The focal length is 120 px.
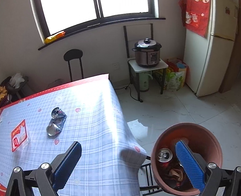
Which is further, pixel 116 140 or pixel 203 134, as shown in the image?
pixel 203 134

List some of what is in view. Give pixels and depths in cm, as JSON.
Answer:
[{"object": "red can", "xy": [164, 157], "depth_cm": 32.9}, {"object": "brown bin", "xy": [202, 133], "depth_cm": 33.8}]

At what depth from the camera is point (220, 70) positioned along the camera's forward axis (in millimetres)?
1048

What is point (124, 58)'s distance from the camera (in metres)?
1.474

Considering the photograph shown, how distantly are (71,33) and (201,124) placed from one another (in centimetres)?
177.6

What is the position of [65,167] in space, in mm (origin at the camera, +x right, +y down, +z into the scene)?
(-45, 53, 72)

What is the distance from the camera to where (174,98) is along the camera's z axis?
139.0 centimetres

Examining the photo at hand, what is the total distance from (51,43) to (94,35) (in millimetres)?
525

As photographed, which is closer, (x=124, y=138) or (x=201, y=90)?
(x=124, y=138)

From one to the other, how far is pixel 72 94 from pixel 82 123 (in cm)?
21.3

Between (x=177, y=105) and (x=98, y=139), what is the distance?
1232 millimetres

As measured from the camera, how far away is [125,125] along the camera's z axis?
1.255ft

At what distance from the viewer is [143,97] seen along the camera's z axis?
4.862 ft

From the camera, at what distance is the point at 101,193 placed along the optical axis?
213 millimetres

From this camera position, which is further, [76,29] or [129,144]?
[76,29]

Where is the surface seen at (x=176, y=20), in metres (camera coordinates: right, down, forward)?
(0.714, -1.047, 1.165)

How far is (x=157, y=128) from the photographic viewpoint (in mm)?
1137

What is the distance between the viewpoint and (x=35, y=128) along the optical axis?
0.438m
